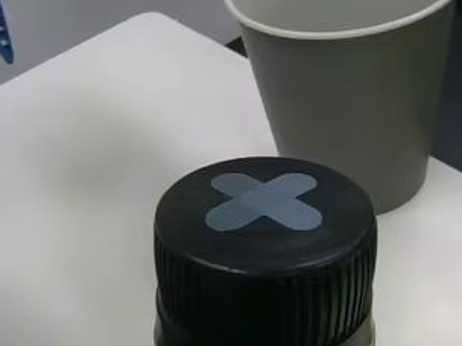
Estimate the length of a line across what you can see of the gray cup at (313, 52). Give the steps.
Physical size ~ 17.6 cm
Opposite edges: (243, 38), (441, 79)
Apparent size = sqrt((441 - 243)**2 + (79 - 38)**2) = 202 px
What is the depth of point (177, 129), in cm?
78.3
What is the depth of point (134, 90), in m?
0.86
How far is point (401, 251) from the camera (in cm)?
58.5
